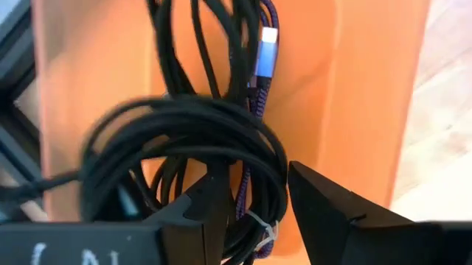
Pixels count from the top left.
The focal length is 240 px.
**Horizontal centring check: should the bin at (369, 87) move left or right, with the camera held still?
A: right B: left**
B

**To place the loose coil at (177, 125) at the bin at (369, 87), which direction across the image would it travel, left or right?
A: left B: right**
B

**After a forward step of 2 cm, would the gripper's fingertips sit short of the bin at (369, 87)?
A: No B: Yes**
B

